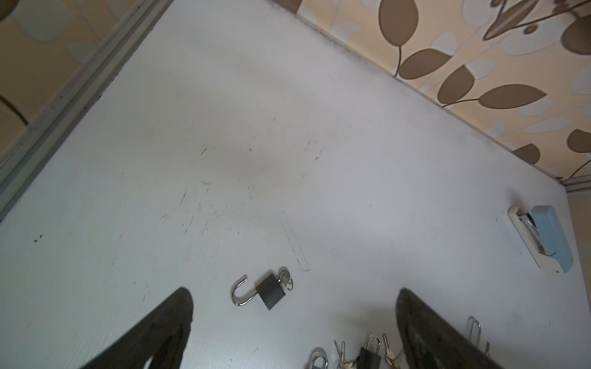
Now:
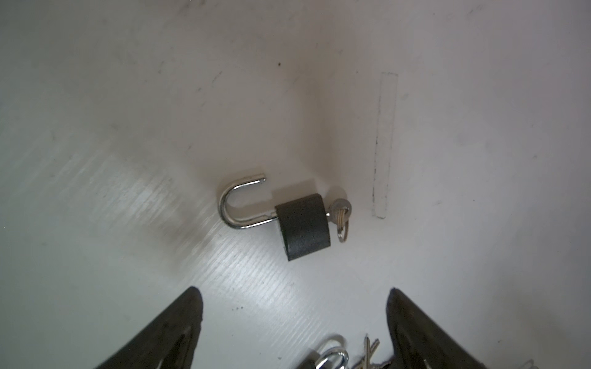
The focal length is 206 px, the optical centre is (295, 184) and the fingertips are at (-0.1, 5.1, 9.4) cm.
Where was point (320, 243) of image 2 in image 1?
[280, 295]
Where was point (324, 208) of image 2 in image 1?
[276, 278]
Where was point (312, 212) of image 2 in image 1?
[271, 282]
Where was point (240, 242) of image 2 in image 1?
[245, 312]
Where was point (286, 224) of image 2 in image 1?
[261, 292]
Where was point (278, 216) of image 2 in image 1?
[257, 291]
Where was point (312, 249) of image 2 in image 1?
[278, 299]
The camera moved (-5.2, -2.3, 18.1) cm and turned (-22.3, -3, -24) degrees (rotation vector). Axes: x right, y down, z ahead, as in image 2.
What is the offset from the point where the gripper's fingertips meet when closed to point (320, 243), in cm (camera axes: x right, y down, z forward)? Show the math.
Match in image 1: (280, 295)
Lens distortion: small, but non-square pixels can throw off triangulation
Estimated depth ≈ 12.6 cm
Right of the camera ≈ 1.6 cm
Down from the camera ≈ 3.4 cm
From the fingertips = (right, down, depth) − fingertips = (1.6, 3.4, 12.6) − (-0.1, 5.1, 9.4) = (1.7, -1.7, 3.2) cm
Between the fingers? no
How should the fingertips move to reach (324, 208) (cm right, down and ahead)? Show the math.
Match in image 1: (276, 278)
Lens distortion: small, but non-square pixels can throw off triangulation
Estimated depth ≈ 12.2 cm
Right of the camera = (x − centre x) × depth / focal length = (324 − 295) × 12.2 / 206 = 1.7 cm
Down from the camera = (y − centre y) × depth / focal length = (208 − 184) × 12.2 / 206 = 1.4 cm
From the fingertips = (right, down, depth) − fingertips = (1.7, 1.4, 12.2) − (-0.1, 5.1, 9.4) = (1.8, -3.7, 2.8) cm
Between the fingers? no
